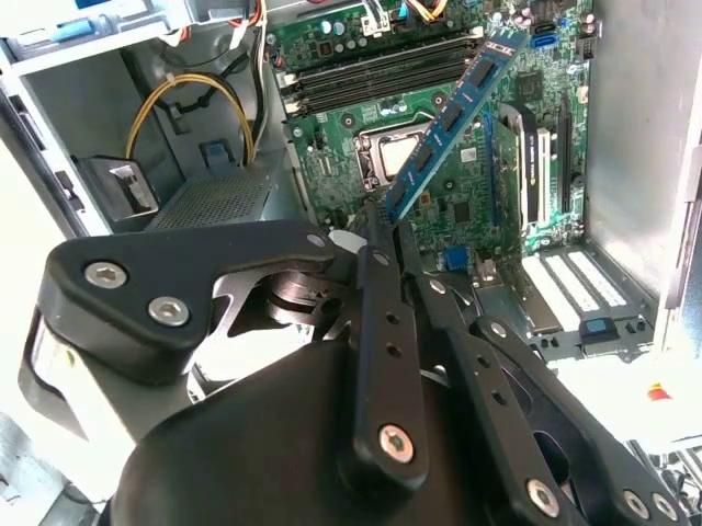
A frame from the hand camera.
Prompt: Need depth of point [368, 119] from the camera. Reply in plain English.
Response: From the viewpoint of this photo, point [368, 119] is 0.358m away.

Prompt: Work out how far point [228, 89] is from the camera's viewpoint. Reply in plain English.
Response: The distance from the camera to point [228, 89] is 0.318m.

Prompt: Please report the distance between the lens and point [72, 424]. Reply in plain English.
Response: Along the camera's viewing axis, point [72, 424] is 0.085m out.

